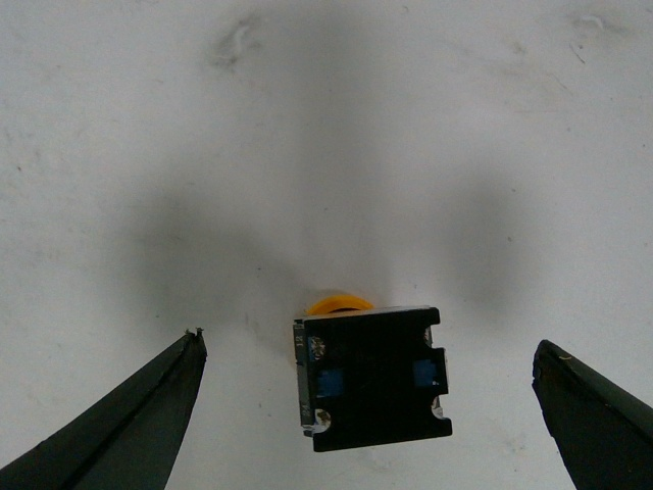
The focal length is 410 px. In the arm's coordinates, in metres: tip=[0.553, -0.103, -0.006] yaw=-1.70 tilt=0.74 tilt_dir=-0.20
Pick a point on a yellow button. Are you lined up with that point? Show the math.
Yellow button: at (340, 303)
Spot straight below the gripper: (359, 336)
Gap right in the image ≈ 0.001 m
Gap up in the image ≈ 0.013 m
Image right, in the arm's axes = (cos(yaw), sin(yaw)) = (cos(-1.70), sin(-1.70)) = (-0.129, -0.992)
Image up, in the arm's axes = (-sin(yaw), cos(yaw)) = (0.992, -0.129)
Move = gap right × image right + gap up × image up = 0.001 × (-0.129, -0.992) + 0.013 × (0.992, -0.129) = (0.013, -0.003) m
New position = tip + move = (0.553, -0.103) + (0.013, -0.003) = (0.566, -0.106) m
Length of the move = √(0.013² + (-0.003)²) = 0.013 m
Lined up (within 0.02 m)? 0.013 < 0.02, so yes
